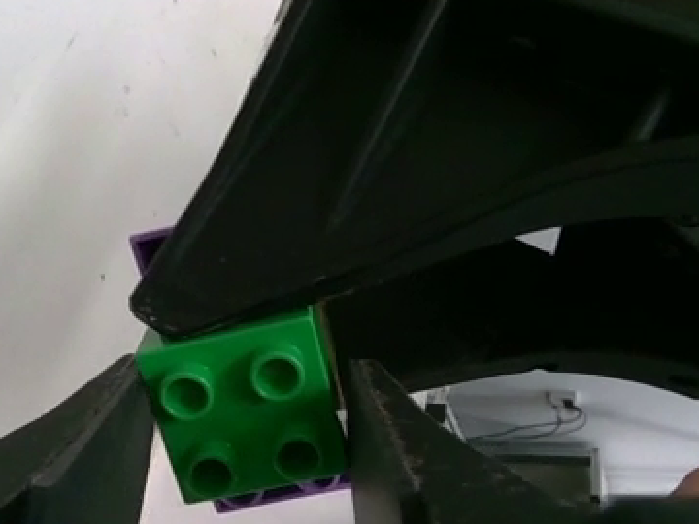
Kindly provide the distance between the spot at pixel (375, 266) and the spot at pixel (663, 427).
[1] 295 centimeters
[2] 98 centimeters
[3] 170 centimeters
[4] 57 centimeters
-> 1
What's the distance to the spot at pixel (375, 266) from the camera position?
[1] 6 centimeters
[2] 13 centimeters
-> 2
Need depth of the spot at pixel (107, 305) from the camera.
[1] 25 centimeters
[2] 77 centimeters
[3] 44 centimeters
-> 3
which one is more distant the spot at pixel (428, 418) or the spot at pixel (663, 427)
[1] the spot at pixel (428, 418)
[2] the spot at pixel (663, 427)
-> 2
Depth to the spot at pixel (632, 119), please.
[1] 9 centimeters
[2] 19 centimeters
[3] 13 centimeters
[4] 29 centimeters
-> 3
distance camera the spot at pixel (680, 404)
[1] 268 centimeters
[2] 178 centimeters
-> 1
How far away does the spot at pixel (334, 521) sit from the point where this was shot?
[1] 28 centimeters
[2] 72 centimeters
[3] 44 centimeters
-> 2
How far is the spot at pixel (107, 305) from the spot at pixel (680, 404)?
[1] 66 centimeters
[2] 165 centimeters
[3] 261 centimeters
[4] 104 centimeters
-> 3
